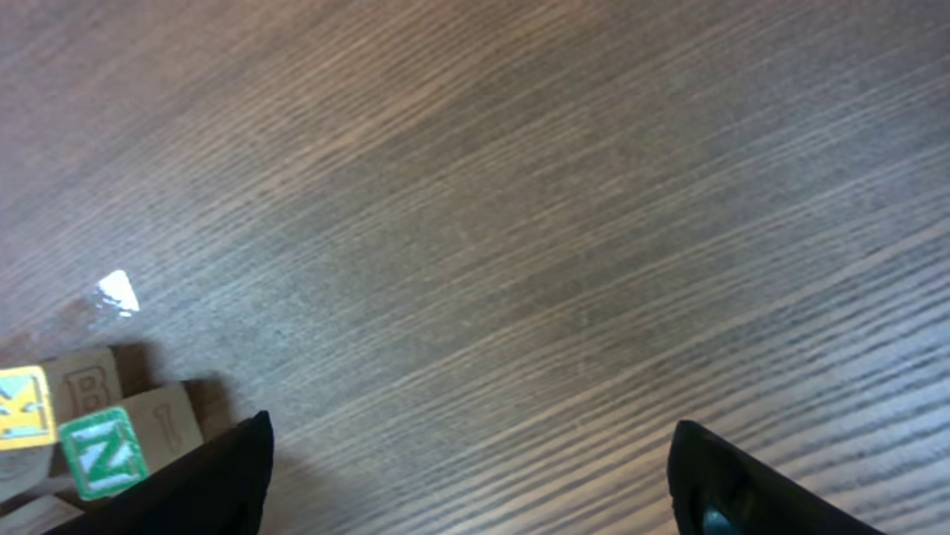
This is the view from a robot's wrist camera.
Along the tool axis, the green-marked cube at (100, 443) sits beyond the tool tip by 57 mm.
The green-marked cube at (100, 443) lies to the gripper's left.
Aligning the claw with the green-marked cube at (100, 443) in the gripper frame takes 133 mm left and 58 mm down.
